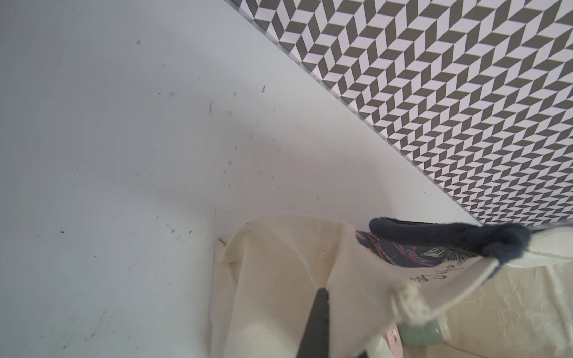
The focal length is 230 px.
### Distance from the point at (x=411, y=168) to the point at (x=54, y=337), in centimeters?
Around 61.7 cm

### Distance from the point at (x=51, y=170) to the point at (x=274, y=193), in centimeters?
Around 23.2 cm

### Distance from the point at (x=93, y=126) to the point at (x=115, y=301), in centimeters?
Around 16.0 cm

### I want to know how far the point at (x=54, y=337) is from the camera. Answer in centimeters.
Around 18.5 cm

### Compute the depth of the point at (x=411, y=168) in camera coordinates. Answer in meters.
Around 0.544 m

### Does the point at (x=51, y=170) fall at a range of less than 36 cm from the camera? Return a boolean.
True

